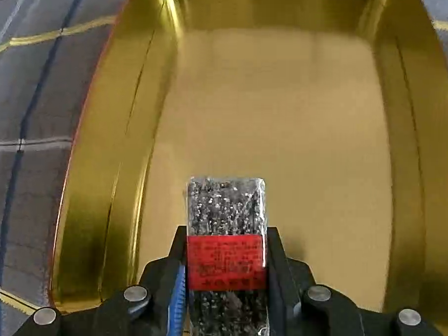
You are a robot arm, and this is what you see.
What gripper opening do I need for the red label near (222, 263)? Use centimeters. It measures about 2.5 centimeters.
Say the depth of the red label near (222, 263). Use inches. Around 3.7 inches.
